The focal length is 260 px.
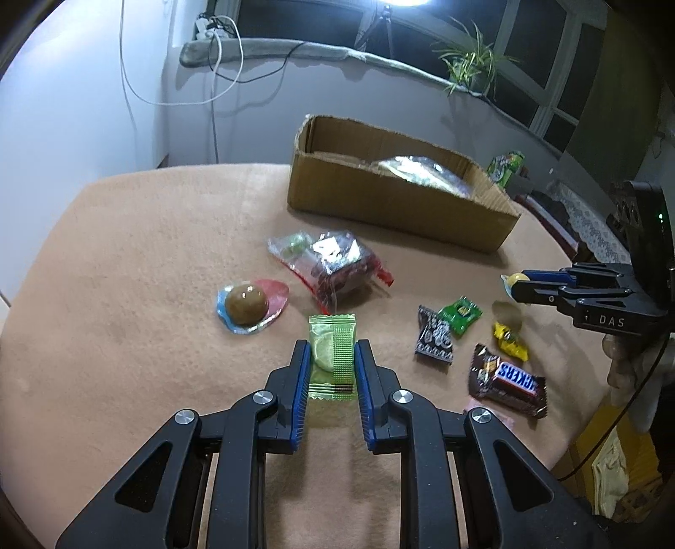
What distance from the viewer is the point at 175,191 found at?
0.236 m

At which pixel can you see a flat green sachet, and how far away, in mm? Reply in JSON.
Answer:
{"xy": [332, 355], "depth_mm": 116}

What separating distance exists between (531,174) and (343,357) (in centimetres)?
128.8

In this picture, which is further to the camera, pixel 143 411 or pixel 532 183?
pixel 532 183

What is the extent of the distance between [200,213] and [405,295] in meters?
0.202

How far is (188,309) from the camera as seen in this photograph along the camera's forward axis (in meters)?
0.154

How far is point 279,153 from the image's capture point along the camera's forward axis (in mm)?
672

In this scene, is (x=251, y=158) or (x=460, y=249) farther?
(x=251, y=158)

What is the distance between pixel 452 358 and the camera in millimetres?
161

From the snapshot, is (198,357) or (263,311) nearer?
(198,357)

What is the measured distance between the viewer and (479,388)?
148 mm

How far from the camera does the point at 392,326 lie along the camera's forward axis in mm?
181

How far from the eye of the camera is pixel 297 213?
0.248m

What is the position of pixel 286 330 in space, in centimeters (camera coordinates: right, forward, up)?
(-3.0, 16.2, -3.2)

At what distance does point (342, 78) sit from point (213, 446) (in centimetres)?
75.3

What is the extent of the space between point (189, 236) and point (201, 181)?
3.91 inches

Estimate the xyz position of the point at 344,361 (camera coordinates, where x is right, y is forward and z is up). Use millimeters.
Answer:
(5, 115, -37)

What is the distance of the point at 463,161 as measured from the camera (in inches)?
13.51

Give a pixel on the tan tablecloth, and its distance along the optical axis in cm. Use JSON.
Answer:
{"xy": [139, 262], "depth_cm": 16.8}
